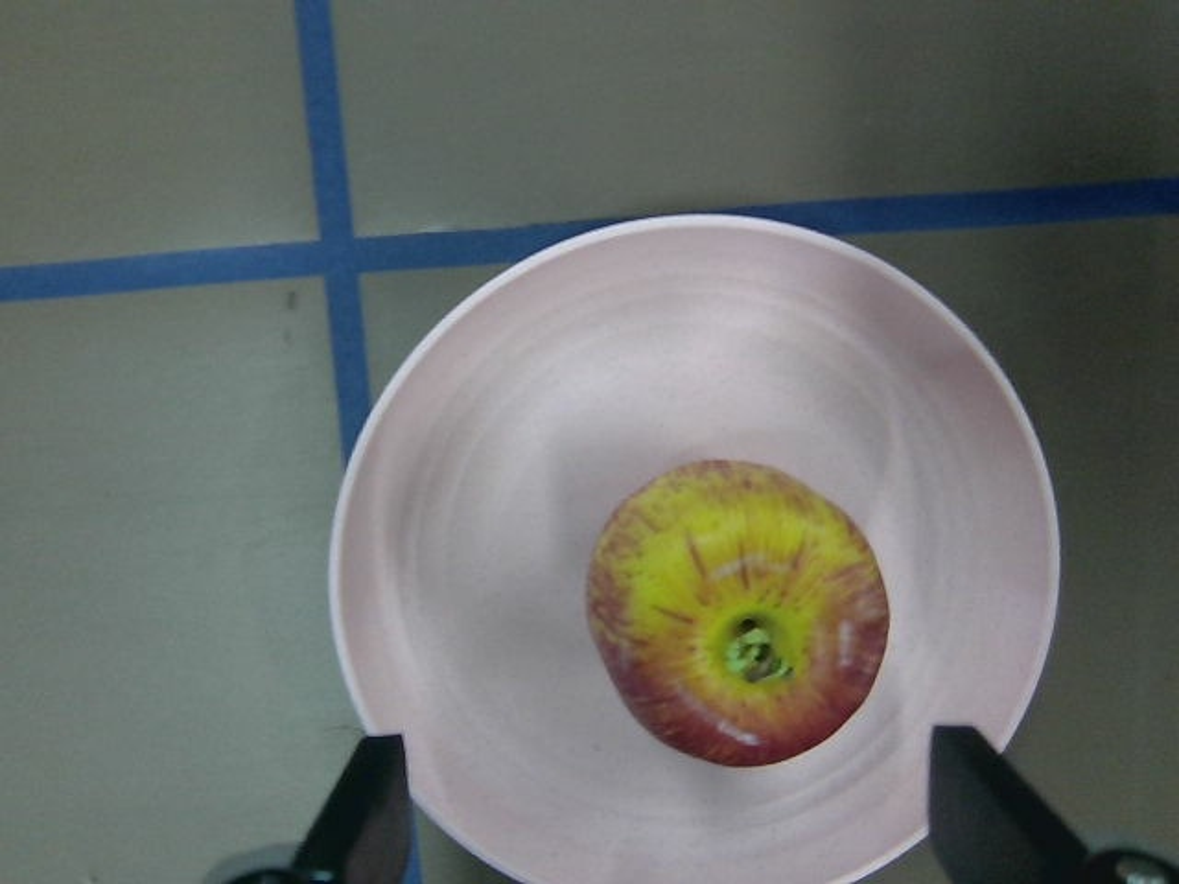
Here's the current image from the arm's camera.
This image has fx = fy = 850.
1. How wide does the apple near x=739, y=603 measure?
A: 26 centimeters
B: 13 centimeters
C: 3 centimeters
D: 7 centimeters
D
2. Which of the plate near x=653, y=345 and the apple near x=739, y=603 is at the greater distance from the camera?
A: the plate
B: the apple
A
